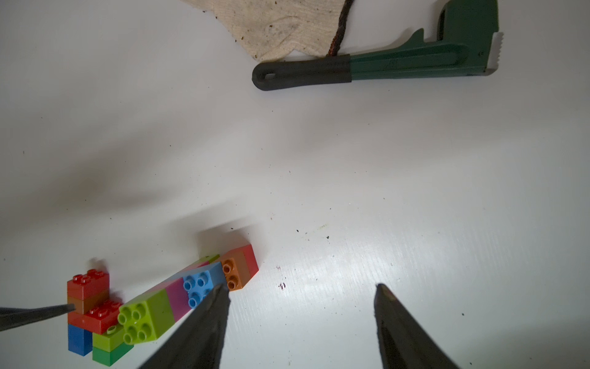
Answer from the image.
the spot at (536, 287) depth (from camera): 0.19 m
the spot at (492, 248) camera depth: 0.19 m
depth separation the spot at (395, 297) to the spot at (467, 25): 0.09 m
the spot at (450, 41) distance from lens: 0.17 m
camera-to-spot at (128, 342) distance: 0.19 m
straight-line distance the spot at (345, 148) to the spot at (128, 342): 0.27 m
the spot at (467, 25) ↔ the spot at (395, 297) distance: 0.21 m
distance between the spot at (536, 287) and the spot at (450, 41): 0.22 m
